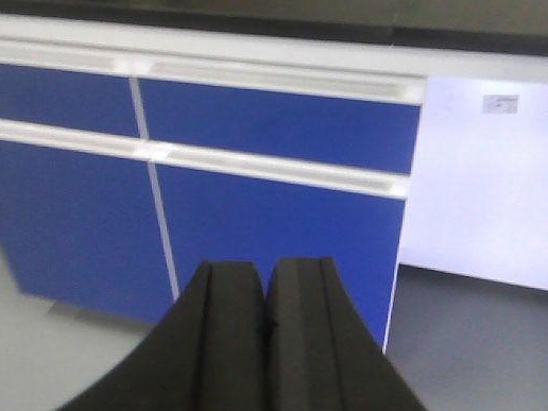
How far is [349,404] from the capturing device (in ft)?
0.251

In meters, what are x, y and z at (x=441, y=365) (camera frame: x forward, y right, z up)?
(1.071, 0.326, -0.311)

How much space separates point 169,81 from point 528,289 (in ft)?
3.018

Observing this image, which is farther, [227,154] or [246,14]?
[227,154]

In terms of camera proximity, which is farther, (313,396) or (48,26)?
(48,26)

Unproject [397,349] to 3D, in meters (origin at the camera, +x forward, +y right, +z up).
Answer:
(1.104, 0.250, -0.290)

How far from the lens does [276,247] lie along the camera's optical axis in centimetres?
85.5

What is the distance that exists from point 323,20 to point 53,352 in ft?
2.977

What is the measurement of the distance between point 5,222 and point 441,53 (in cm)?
84.6

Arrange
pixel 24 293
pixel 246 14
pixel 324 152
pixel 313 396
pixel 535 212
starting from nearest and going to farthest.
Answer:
pixel 313 396
pixel 246 14
pixel 324 152
pixel 535 212
pixel 24 293

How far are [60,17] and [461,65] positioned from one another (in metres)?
0.509

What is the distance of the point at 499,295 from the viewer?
3.889ft

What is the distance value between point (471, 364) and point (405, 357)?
124 millimetres

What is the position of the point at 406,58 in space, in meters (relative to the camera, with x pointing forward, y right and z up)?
(0.588, 0.150, 0.166)

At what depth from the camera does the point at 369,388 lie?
0.261ft

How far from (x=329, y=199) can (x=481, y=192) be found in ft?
1.411

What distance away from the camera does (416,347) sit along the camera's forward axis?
3.616 ft

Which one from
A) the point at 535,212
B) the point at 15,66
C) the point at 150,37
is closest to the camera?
the point at 150,37

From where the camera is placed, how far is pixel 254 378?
8.5cm

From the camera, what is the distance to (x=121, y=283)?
103.3 cm

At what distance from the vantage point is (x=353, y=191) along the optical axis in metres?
0.742

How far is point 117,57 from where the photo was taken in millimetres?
702

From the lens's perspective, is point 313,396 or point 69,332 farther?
point 69,332
